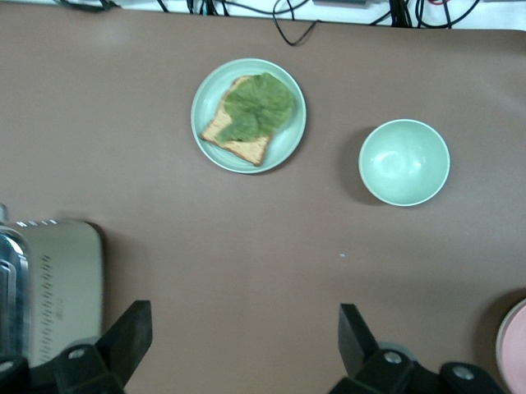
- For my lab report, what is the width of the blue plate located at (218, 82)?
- 20.1 centimetres
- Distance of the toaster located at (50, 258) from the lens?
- 46.3 centimetres
